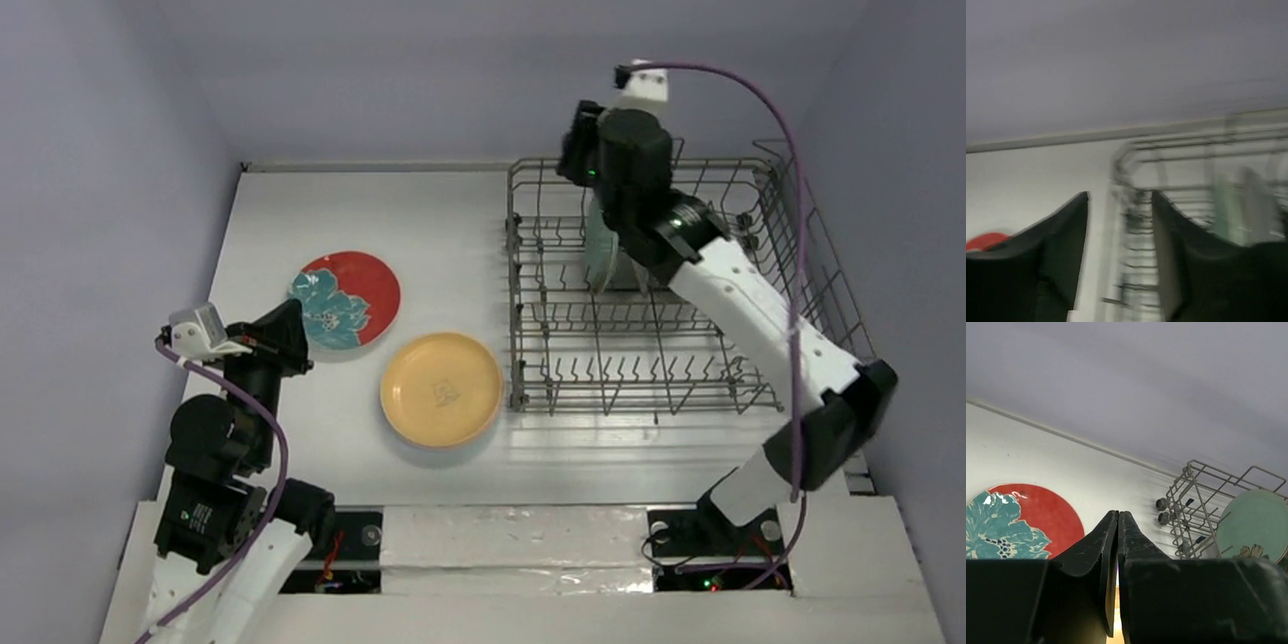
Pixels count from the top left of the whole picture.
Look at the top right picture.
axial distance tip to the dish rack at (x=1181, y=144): 314mm
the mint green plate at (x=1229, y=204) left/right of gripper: Right
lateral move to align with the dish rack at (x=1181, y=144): 120mm to the right
